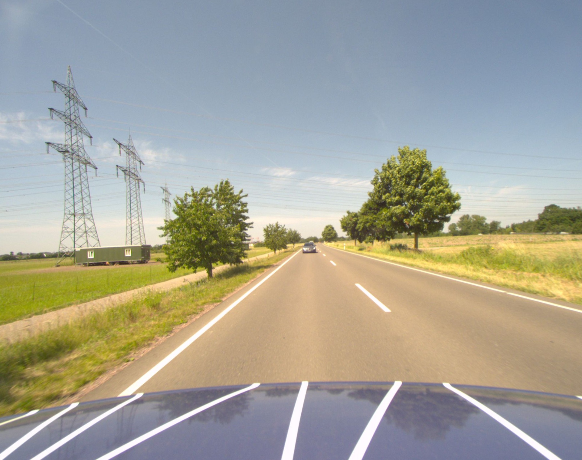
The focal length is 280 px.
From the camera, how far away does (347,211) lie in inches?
1555

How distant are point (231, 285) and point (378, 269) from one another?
26.8ft

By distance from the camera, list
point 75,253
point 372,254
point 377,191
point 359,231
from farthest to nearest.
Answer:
point 75,253 → point 359,231 → point 372,254 → point 377,191

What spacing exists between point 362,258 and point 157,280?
16.8 meters

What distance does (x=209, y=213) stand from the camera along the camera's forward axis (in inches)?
551

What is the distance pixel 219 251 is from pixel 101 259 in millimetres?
47244

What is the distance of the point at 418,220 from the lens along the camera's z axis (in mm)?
20804

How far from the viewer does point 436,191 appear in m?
21.0

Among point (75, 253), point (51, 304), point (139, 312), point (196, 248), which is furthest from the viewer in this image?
point (75, 253)

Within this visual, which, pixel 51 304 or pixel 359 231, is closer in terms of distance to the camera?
pixel 51 304

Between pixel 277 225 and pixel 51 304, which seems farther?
pixel 277 225

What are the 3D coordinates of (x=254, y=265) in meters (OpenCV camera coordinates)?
(-2.78, 2.78, 21.37)

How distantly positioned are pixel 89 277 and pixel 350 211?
30.8m

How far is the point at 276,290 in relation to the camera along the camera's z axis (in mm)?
9651

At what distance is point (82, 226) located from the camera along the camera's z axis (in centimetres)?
6006

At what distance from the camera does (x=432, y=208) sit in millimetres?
20418

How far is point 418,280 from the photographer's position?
10.6 meters

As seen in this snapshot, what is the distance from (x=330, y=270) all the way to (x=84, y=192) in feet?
224

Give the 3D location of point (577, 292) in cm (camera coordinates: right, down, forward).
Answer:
(767, 166, 689)

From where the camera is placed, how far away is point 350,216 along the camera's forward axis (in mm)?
38299

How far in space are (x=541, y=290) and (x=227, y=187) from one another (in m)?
14.7

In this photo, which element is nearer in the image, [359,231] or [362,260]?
[362,260]

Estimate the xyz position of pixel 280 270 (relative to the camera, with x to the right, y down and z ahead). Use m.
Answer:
(-0.56, 2.41, 16.27)
